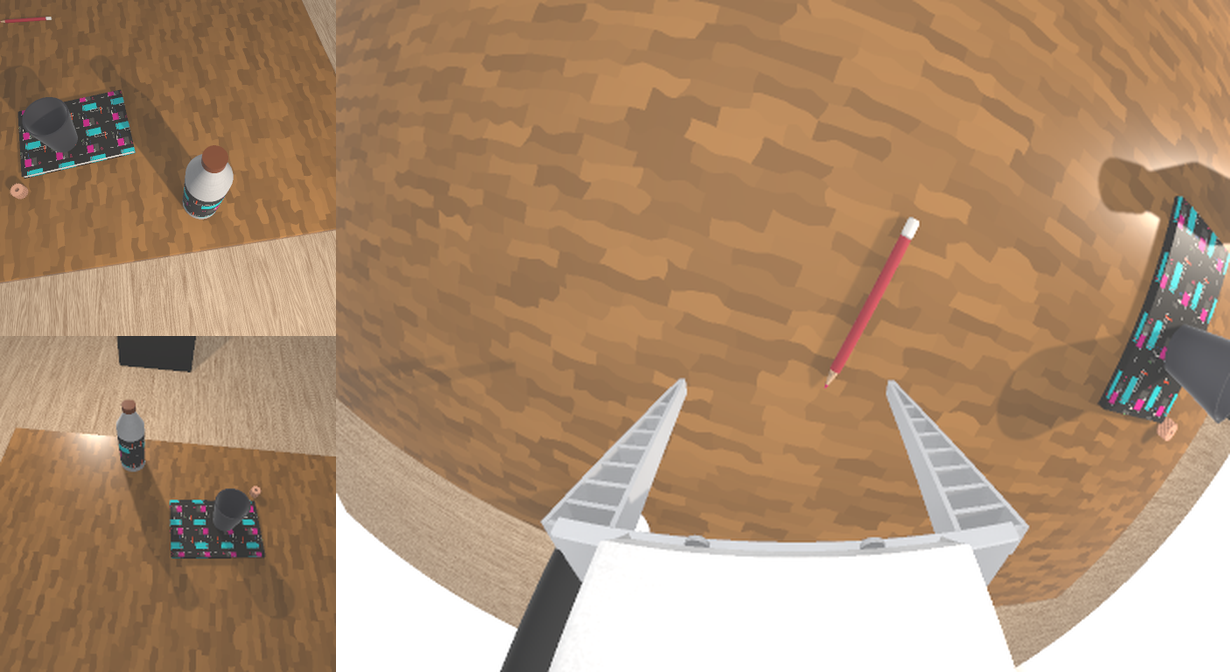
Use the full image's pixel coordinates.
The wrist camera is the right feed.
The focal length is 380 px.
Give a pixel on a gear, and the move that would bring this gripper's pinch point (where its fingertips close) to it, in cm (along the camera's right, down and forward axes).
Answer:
[1166, 429], offset (44.9, 8.9, 12.9)

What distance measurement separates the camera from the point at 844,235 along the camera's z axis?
219 millimetres

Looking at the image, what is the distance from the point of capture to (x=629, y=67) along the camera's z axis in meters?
0.18

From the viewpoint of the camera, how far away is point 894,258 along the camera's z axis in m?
0.22

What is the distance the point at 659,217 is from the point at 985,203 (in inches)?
7.99

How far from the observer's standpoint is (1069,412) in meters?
0.28

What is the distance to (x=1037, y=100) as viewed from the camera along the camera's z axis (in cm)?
18.1

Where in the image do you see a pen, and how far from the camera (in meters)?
(872, 298), 0.227 meters

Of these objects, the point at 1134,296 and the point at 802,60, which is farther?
the point at 1134,296

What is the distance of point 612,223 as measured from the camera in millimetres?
213

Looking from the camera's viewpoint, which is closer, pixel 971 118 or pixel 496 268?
pixel 971 118

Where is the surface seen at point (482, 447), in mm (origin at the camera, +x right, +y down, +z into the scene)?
(-296, 109, 284)

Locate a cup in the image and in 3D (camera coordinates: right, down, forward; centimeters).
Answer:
[1199, 368], at (37.1, 2.9, 19.4)

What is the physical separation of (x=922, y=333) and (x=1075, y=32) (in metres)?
0.26

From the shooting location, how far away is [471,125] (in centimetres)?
17.9

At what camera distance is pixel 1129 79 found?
0.16 m

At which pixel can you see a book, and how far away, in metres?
(1166, 312), 0.227 metres

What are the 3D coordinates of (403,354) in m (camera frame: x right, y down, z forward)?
(-0.376, 0.018, 0.246)

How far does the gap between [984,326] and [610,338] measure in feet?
0.84

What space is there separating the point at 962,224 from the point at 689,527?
0.33 meters

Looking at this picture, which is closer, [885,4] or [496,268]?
[885,4]
